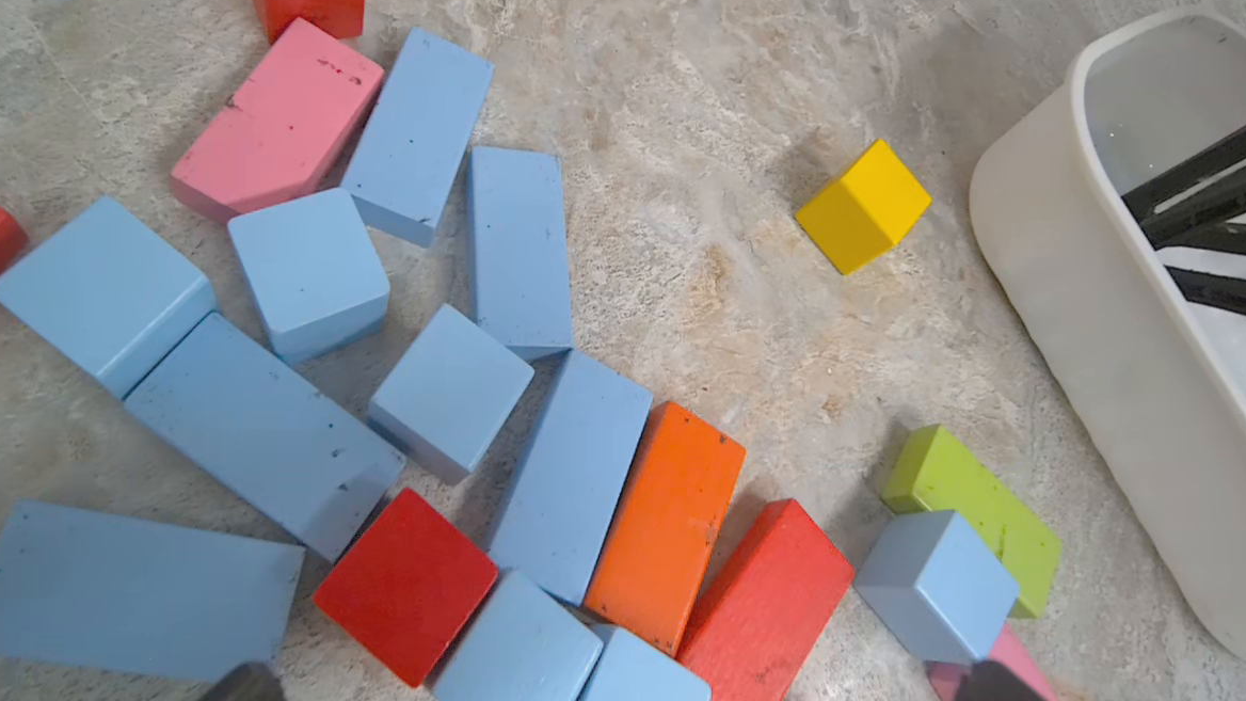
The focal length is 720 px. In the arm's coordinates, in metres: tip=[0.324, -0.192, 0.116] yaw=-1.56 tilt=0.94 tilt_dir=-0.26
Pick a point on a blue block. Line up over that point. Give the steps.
Blue block: at (101, 290)
Spot straight below the gripper: (508, 660)
Offset right in the picture ≈ -0.092 m
Offset up in the picture ≈ 0.067 m
Picture right, in the arm's axes = (cos(yaw), sin(yaw)) = (cos(-1.56), sin(-1.56)) = (0.011, -1.000)
Picture up, in the arm's axes = (-sin(yaw), cos(yaw)) = (1.000, 0.011)
Move = offset right · picture right + offset up · picture up = -0.092 · (0.011, -1.000) + 0.067 · (1.000, 0.011) = (0.066, 0.093) m
Target = tip + move = (0.324, -0.192) + (0.066, 0.093) = (0.390, -0.099) m
Length of the move = √(0.066² + 0.093²) = 0.114 m
Lined up before moving (within 0.02 m)? 0.114 ≥ 0.02, so no
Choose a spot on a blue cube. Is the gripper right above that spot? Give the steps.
Blue cube: at (307, 255)
Spot straight below the gripper: (508, 660)
Offset right in the picture ≈ -0.054 m
Offset up in the picture ≈ 0.081 m
Picture right, in the arm's axes = (cos(yaw), sin(yaw)) = (cos(-1.56), sin(-1.56)) = (0.011, -1.000)
Picture up, in the arm's axes = (-sin(yaw), cos(yaw)) = (1.000, 0.011)
Move = offset right · picture right + offset up · picture up = -0.054 · (0.011, -1.000) + 0.081 · (1.000, 0.011) = (0.080, 0.055) m
Target = tip + move = (0.324, -0.192) + (0.080, 0.055) = (0.404, -0.137) m
Length of the move = √(0.080² + 0.055²) = 0.097 m
Lined up (within 0.02 m)? 0.097 ≥ 0.02, so no
